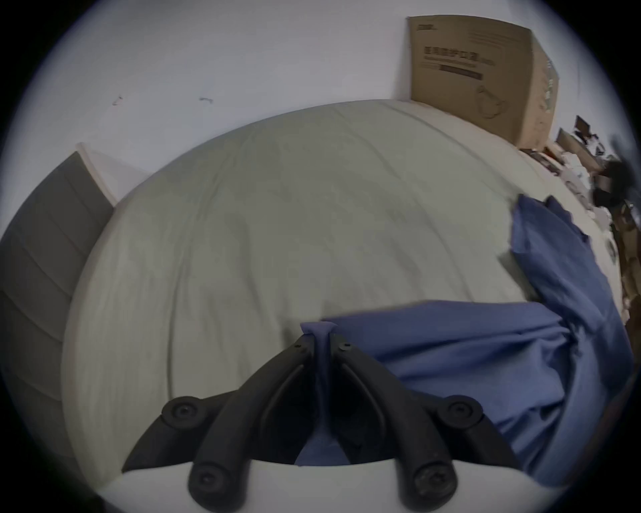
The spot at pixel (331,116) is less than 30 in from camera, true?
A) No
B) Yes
B) Yes
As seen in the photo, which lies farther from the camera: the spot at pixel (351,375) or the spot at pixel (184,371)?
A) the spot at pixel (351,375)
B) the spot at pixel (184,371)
B) the spot at pixel (184,371)
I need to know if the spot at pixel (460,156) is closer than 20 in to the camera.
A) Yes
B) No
A) Yes
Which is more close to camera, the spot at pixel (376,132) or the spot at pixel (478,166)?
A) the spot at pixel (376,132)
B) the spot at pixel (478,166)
B) the spot at pixel (478,166)
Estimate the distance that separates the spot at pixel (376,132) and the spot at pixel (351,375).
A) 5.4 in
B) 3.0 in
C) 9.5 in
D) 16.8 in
D) 16.8 in
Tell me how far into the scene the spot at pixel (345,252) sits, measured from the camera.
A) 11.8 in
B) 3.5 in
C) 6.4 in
C) 6.4 in
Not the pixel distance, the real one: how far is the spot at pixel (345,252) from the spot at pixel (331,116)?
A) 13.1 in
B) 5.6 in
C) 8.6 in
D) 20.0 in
D) 20.0 in
